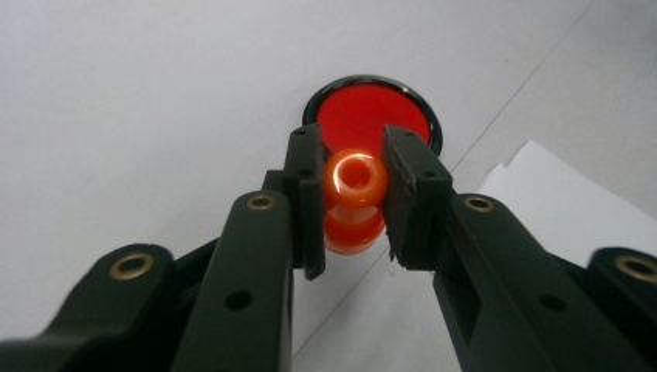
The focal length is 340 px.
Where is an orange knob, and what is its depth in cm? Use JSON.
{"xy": [354, 169], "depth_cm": 10.4}
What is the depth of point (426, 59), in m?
0.211
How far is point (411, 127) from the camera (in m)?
0.165
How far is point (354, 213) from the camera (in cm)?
10.2
